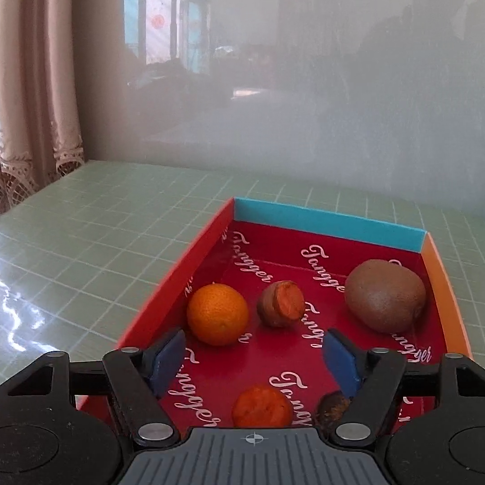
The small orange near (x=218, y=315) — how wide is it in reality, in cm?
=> 3.8 centimeters
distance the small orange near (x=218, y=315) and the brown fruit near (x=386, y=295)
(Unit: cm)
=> 10.9 centimeters
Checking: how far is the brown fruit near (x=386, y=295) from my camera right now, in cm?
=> 20.8 centimeters
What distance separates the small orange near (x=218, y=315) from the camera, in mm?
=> 194 millimeters
